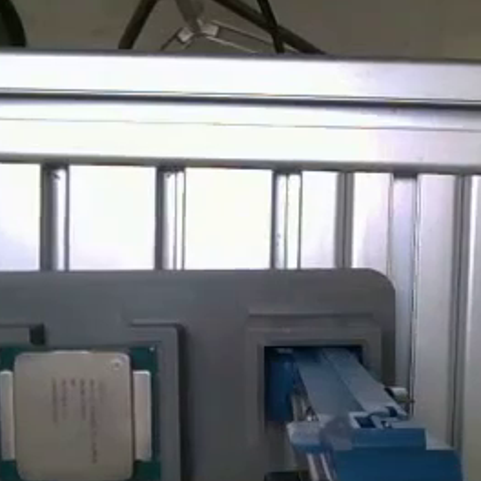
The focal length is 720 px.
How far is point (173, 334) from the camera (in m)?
0.231
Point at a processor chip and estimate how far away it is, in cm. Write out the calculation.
Location: (71, 394)
Edges: (13, 416), (133, 416)
Size in pixels = 133 - 13 = 120 px
Real size ≈ 3.8 cm
Distance from the camera = focal length * real size / size in pixels = 720 * 3.8 / 120 = 22.8 cm
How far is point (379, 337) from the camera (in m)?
0.226
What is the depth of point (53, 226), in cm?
24.6
